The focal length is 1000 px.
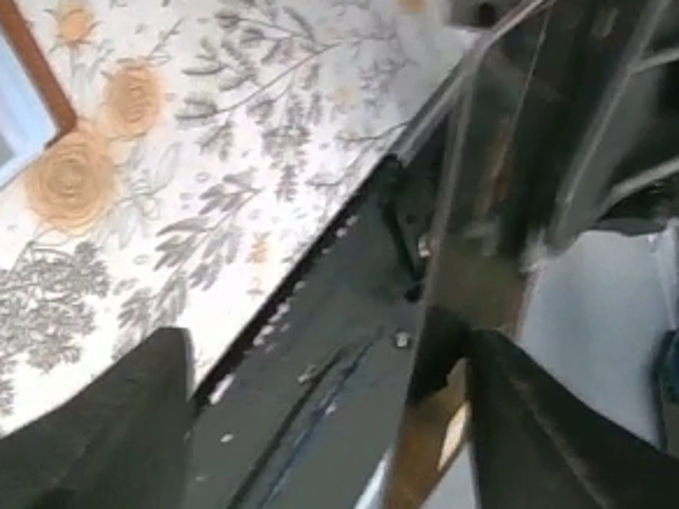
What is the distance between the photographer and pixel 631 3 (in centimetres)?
15.5

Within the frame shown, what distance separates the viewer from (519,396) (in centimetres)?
11.1

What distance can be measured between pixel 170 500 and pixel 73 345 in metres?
0.241

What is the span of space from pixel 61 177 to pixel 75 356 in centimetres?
6.5

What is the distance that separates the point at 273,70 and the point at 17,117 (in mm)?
153

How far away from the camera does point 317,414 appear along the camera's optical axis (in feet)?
1.580

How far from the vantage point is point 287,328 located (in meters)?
0.462

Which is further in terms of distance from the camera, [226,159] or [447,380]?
[226,159]

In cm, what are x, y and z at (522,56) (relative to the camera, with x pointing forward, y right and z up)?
(15.5, 2.8, 3.1)

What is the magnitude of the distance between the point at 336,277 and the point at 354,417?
0.236 ft

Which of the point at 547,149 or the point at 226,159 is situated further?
the point at 226,159

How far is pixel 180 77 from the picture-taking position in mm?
399

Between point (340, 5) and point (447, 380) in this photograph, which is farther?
point (340, 5)

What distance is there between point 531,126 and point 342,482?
1.211 feet

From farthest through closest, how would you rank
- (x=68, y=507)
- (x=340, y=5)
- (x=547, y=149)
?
1. (x=340, y=5)
2. (x=547, y=149)
3. (x=68, y=507)

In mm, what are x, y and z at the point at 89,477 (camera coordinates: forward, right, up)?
(89, -22, -20)

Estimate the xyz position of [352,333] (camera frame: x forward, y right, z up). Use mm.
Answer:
(505, 6, -39)

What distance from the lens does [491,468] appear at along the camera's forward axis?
12.4cm

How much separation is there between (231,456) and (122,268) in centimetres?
10.4

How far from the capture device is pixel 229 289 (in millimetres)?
430

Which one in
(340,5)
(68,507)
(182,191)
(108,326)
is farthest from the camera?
(340,5)

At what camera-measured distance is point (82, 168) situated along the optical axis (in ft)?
1.184

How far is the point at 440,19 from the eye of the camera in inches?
22.54
